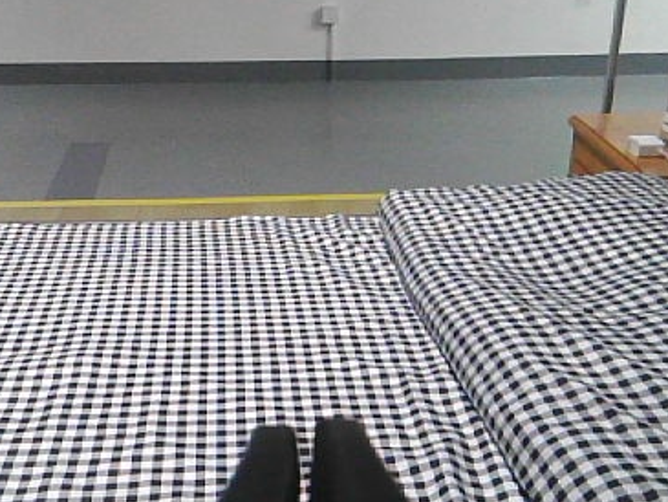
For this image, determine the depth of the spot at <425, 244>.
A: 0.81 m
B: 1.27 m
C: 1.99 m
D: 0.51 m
B
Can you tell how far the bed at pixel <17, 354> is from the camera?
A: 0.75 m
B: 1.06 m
B
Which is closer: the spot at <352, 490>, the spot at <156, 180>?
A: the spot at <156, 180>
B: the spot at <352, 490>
B
